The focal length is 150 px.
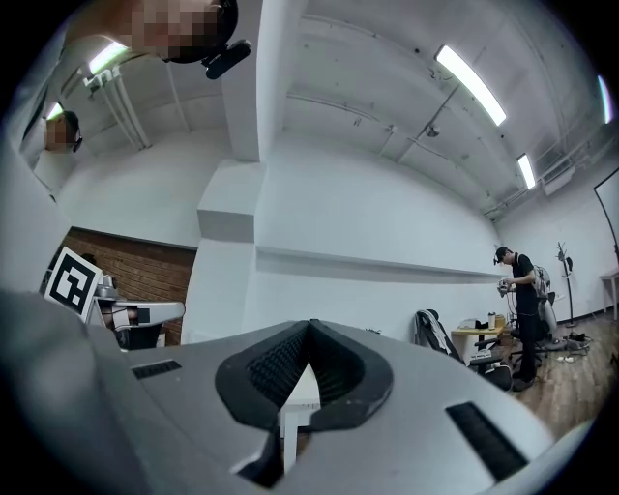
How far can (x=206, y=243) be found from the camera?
891 millimetres

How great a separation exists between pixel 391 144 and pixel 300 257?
1.90 m

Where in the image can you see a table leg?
(289, 427)

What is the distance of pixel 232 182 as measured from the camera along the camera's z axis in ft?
3.04

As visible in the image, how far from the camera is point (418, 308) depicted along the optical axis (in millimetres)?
1207

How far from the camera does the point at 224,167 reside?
96.4 cm

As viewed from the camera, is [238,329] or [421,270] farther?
[421,270]

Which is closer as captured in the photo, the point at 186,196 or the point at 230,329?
the point at 230,329

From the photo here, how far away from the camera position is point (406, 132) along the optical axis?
1.36 meters

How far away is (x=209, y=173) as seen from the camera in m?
1.16

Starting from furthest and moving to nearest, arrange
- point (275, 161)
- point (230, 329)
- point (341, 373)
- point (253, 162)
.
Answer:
point (275, 161) > point (253, 162) > point (230, 329) > point (341, 373)

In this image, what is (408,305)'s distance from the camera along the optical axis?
3.945 ft

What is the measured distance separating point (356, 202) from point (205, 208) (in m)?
1.22

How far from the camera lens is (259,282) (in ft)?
3.42

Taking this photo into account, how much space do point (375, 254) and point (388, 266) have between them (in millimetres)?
290

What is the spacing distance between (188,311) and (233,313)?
312mm

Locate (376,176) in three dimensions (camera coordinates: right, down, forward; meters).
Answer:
(0.780, -0.836, 1.531)

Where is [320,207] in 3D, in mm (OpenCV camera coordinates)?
(88, -337, 1195)
